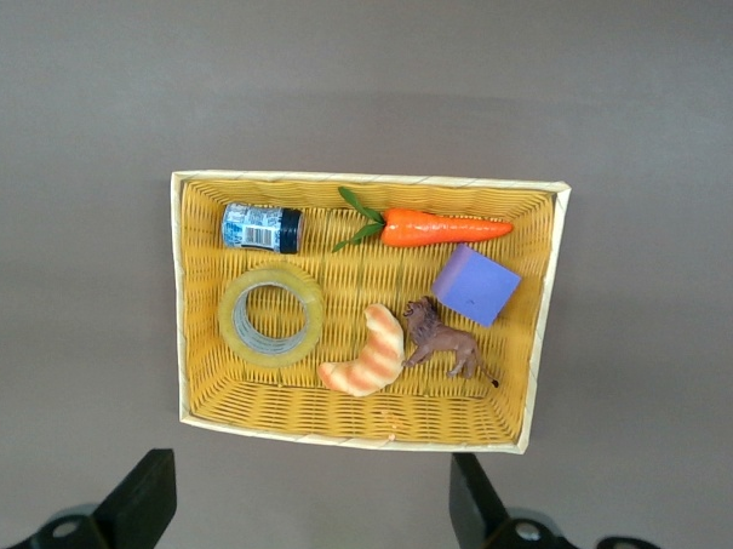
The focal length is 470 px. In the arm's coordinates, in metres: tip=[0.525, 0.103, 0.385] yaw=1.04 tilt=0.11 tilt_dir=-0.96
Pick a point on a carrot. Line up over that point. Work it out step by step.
Carrot: pixel (402, 227)
Spot straight below the gripper: (350, 273)
Gap right in the image ≈ 0.055 m
Gap up in the image ≈ 0.054 m
Image right, in the arm's axes = (cos(yaw), sin(yaw)) = (cos(1.04), sin(1.04)) = (0.506, 0.862)
Image up, in the arm's axes = (-sin(yaw), cos(yaw)) = (-0.862, 0.506)
Move = gap right × image right + gap up × image up = 0.055 × (0.506, 0.862) + 0.054 × (-0.862, 0.506) = (-0.019, 0.075) m
Goal = tip + move = (0.525, 0.103) + (-0.019, 0.075) = (0.506, 0.178) m
Length of the move = √((-0.019)² + 0.075²) = 0.077 m
Already lined up (within 0.02 m)? 0.077 ≥ 0.02, so no
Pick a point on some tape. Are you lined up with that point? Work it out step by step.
Tape: pixel (268, 352)
Spot straight below the gripper: (350, 273)
Gap right in the image ≈ -0.090 m
Gap up in the image ≈ -0.080 m
Image right, in the arm's axes = (cos(yaw), sin(yaw)) = (cos(1.04), sin(1.04)) = (0.506, 0.862)
Image up, in the arm's axes = (-sin(yaw), cos(yaw)) = (-0.862, 0.506)
Move = gap right × image right + gap up × image up = -0.090 × (0.506, 0.862) + (-0.080) × (-0.862, 0.506) = (0.023, -0.118) m
Goal = tip + move = (0.525, 0.103) + (0.023, -0.118) = (0.548, -0.015) m
Length of the move = √(0.023² + (-0.118)²) = 0.120 m
Lined up (within 0.02 m)? 0.120 ≥ 0.02, so no
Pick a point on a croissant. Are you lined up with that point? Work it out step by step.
Croissant: pixel (376, 369)
Spot straight below the gripper: (350, 273)
Gap right in the image ≈ 0.028 m
Gap up in the image ≈ -0.102 m
Image right, in the arm's axes = (cos(yaw), sin(yaw)) = (cos(1.04), sin(1.04)) = (0.506, 0.862)
Image up, in the arm's axes = (-sin(yaw), cos(yaw)) = (-0.862, 0.506)
Move = gap right × image right + gap up × image up = 0.028 × (0.506, 0.862) + (-0.102) × (-0.862, 0.506) = (0.102, -0.027) m
Goal = tip + move = (0.525, 0.103) + (0.102, -0.027) = (0.627, 0.076) m
Length of the move = √(0.102² + (-0.027)²) = 0.106 m
Lined up (within 0.02 m)? 0.106 ≥ 0.02, so no
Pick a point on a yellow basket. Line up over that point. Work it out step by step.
Yellow basket: pixel (430, 411)
Spot straight below the gripper: (350, 273)
Gap right in the image ≈ 0.092 m
Gap up in the image ≈ -0.158 m
Image right, in the arm's axes = (cos(yaw), sin(yaw)) = (cos(1.04), sin(1.04)) = (0.506, 0.862)
Image up, in the arm's axes = (-sin(yaw), cos(yaw)) = (-0.862, 0.506)
Move = gap right × image right + gap up × image up = 0.092 × (0.506, 0.862) + (-0.158) × (-0.862, 0.506) = (0.183, -0.001) m
Goal = tip + move = (0.525, 0.103) + (0.183, -0.001) = (0.708, 0.102) m
Length of the move = √(0.183² + (-0.001)²) = 0.183 m
Already lined up (within 0.02 m)? 0.183 ≥ 0.02, so no
